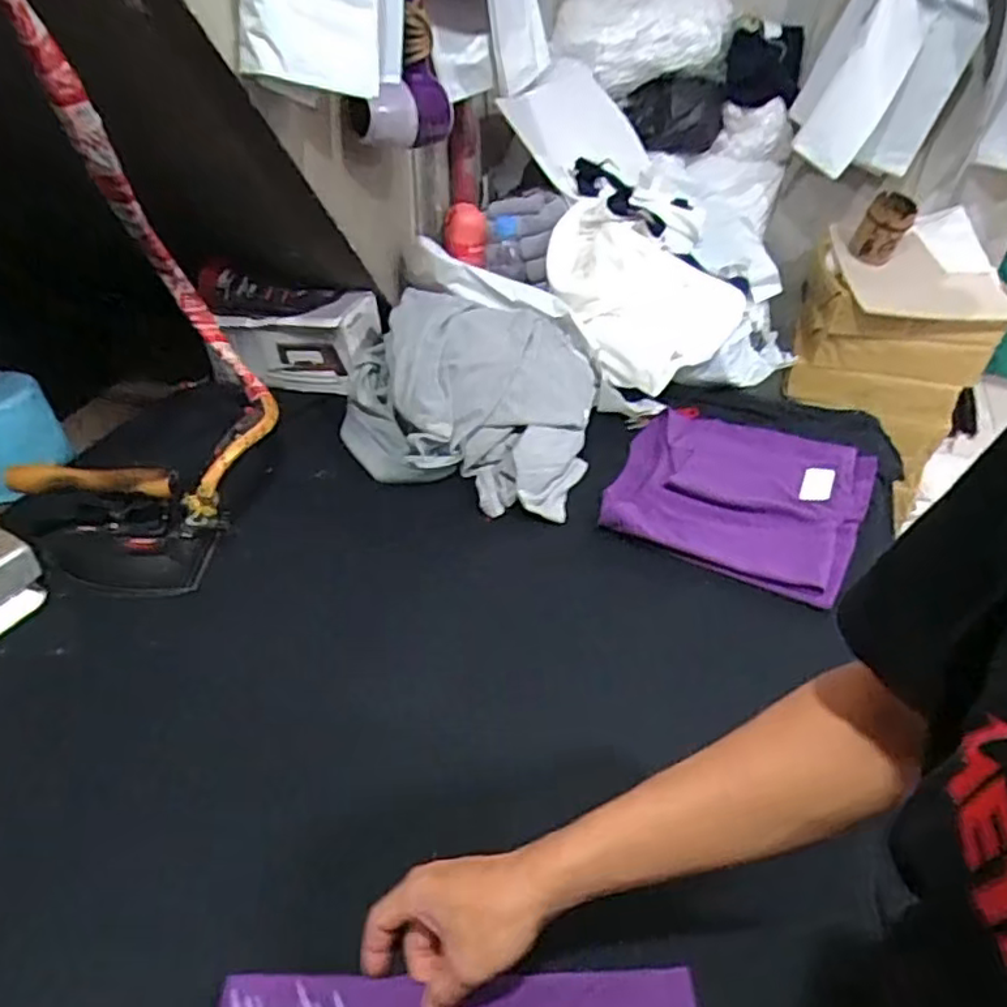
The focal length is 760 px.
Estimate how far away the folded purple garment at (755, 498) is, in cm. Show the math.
Endpoints: (627, 453), (858, 537)
Real span: about 30.6 cm
Apparent span = sqrt((858 - 627)^2 + (537 - 453)^2) = 246 px
Depth = focal length * real span / apparent span = 760 * 30.6 / 246 = 94.5 cm
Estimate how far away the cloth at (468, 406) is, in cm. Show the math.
Endpoints: (350, 377), (589, 424)
Real span: about 32.2 cm
Apparent span = sqrt((589 - 350)^2 + (424 - 377)^2) = 244 px
Depth = focal length * real span / apparent span = 760 * 32.2 / 244 = 100.3 cm
